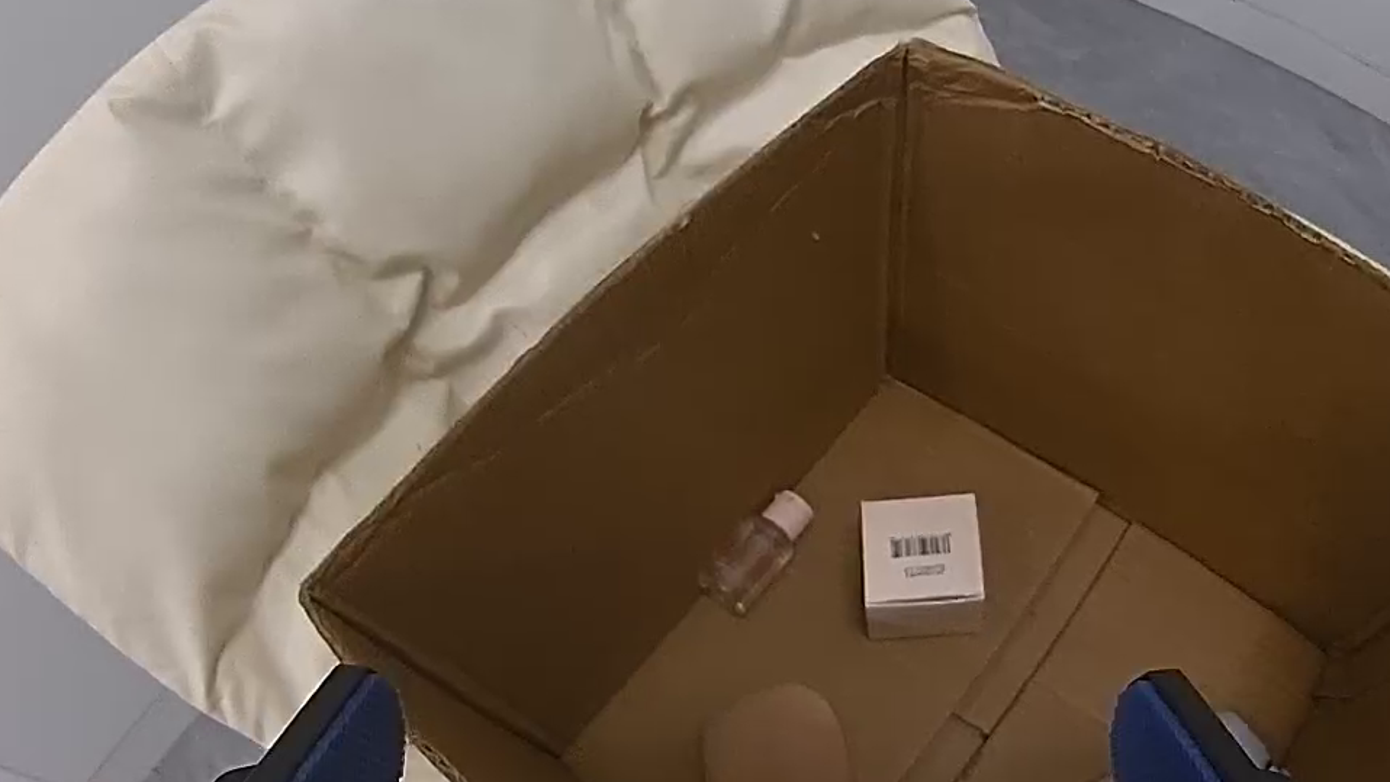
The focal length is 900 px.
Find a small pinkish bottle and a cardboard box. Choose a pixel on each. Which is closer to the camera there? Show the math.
Small pinkish bottle: pixel (763, 537), depth ~ 42.3 cm
Cardboard box: pixel (1239, 464), depth ~ 33.7 cm
Comparison: 33.7 < 42.3
Closer: cardboard box
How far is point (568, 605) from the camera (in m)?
0.329
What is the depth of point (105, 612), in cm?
25.5
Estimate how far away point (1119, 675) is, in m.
0.387
